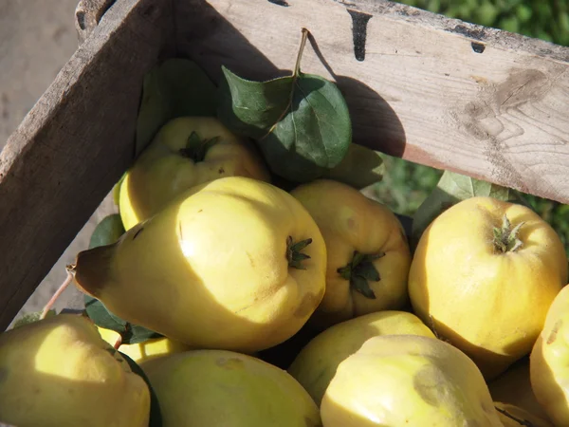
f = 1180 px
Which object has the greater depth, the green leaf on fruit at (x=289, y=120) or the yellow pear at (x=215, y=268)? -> The green leaf on fruit
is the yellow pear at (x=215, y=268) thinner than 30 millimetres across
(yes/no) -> No
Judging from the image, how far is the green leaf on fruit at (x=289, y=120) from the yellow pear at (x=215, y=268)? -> 11.1 centimetres
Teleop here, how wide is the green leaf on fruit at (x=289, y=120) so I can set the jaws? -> 6.5 centimetres
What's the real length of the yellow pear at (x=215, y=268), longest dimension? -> 10.7 centimetres
